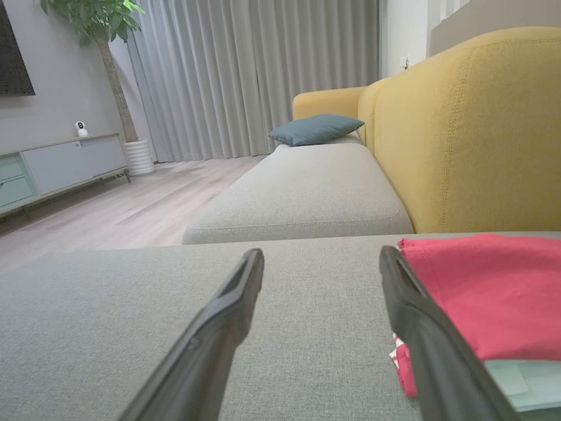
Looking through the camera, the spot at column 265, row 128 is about 384 cm away.
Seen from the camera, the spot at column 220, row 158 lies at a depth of 407 cm.
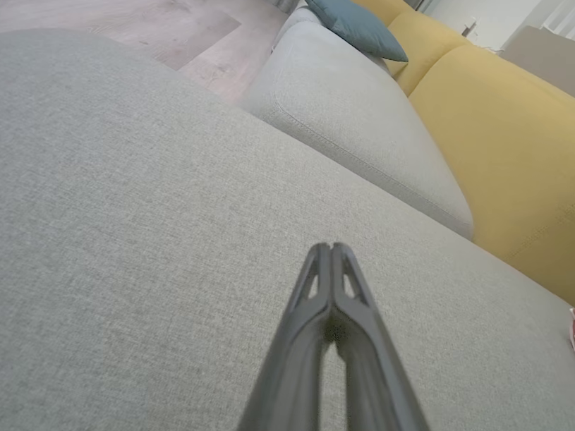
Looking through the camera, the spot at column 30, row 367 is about 15 cm away.
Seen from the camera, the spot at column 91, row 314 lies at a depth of 18 cm.
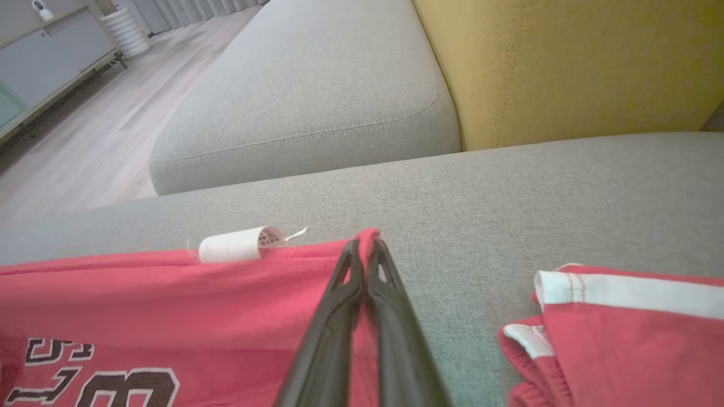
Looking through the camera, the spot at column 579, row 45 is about 27 cm away.
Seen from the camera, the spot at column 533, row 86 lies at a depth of 31 cm.
